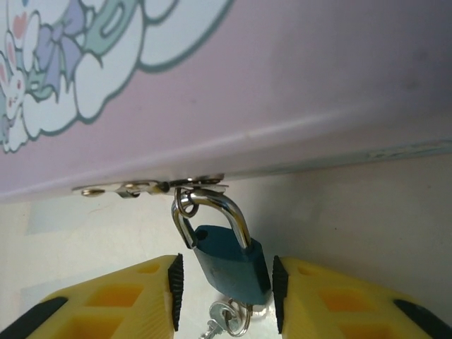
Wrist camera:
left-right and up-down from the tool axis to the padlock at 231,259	0.1 cm to the right, then 0.8 cm up
